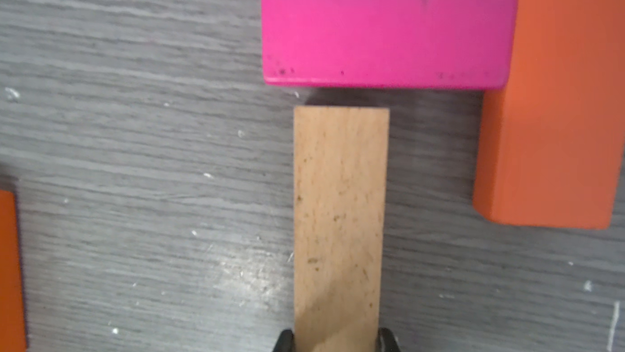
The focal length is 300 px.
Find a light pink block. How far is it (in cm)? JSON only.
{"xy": [373, 19], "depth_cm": 7.1}
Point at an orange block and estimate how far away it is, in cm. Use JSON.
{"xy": [556, 120], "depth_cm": 7.1}
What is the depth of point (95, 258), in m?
0.10
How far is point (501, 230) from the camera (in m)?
0.09
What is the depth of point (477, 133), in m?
0.09
